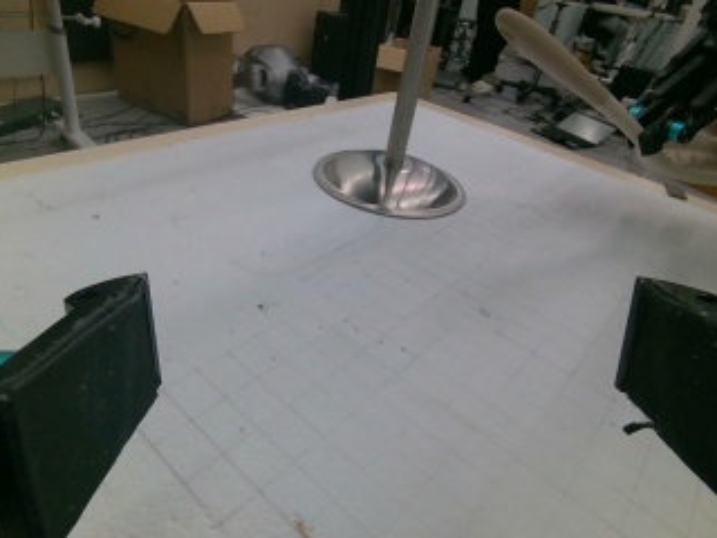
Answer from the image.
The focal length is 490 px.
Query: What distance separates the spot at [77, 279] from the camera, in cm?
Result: About 28.9 centimetres.
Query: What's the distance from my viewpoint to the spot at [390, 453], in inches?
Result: About 8.9 inches.
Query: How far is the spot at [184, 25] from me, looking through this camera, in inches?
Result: About 78.8 inches.
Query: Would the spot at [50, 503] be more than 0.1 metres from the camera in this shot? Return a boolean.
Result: False
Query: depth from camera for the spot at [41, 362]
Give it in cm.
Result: About 5.9 centimetres.
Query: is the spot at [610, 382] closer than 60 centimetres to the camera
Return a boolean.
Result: True
